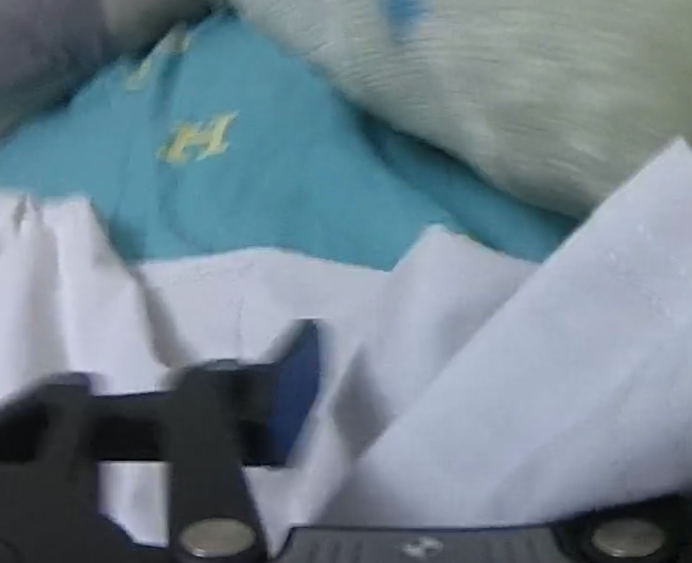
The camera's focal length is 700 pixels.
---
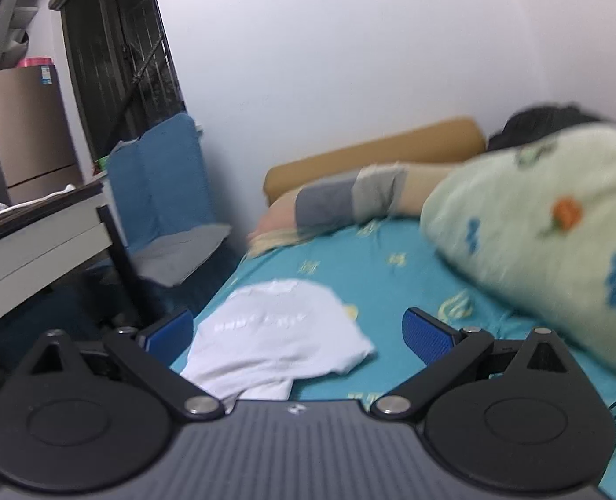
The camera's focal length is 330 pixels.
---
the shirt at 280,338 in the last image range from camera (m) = 0.433
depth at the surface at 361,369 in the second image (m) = 0.395
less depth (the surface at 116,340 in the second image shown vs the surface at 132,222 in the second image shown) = surface at 116,340 in the second image shown
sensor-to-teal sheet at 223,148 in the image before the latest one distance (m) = 0.356
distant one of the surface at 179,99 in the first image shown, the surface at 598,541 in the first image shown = surface at 179,99 in the first image shown
